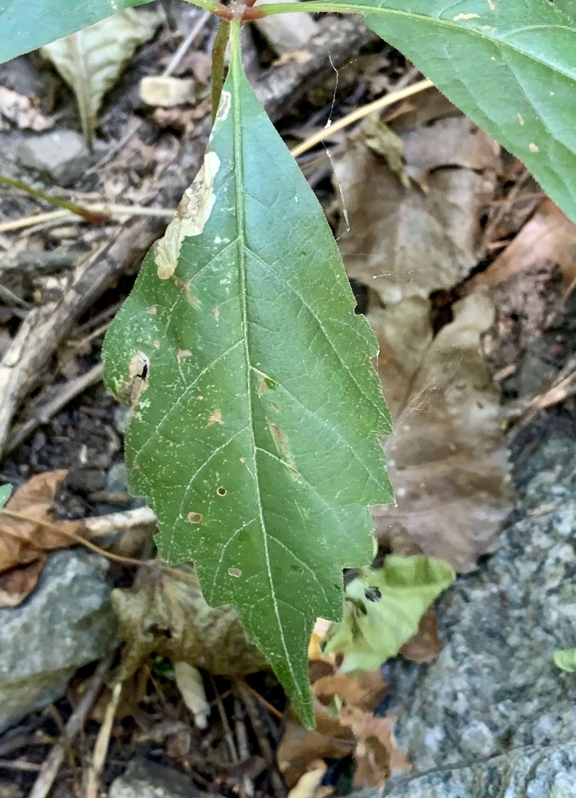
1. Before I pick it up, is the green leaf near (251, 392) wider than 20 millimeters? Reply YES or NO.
YES
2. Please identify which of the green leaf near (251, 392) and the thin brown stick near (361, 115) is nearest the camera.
the green leaf
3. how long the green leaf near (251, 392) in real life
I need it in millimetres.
It's about 115 millimeters long.
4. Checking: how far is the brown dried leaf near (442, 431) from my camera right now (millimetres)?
The brown dried leaf near (442, 431) sits about 199 millimeters away.
